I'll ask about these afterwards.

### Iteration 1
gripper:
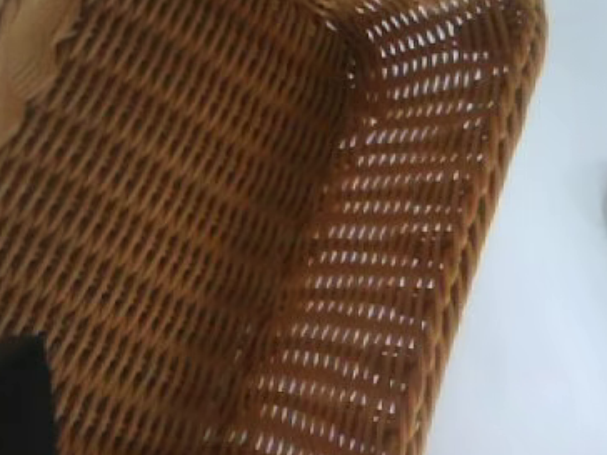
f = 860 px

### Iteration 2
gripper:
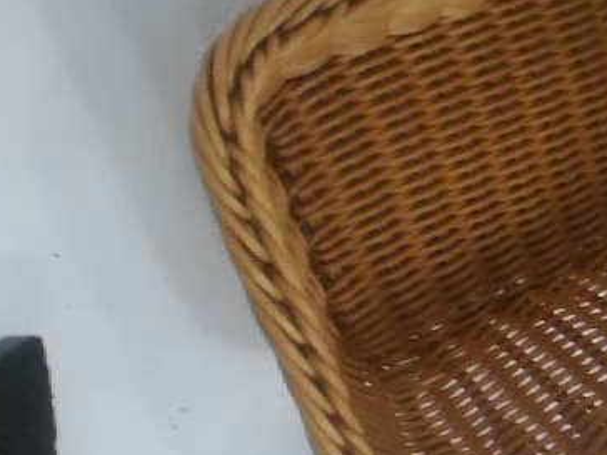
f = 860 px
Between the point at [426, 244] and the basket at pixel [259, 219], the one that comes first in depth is the basket at pixel [259, 219].
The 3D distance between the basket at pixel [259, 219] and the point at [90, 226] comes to 9.5 cm.
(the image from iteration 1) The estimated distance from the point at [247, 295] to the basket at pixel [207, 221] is 3.4 cm.
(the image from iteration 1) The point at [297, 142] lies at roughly 35.7 cm from the camera.
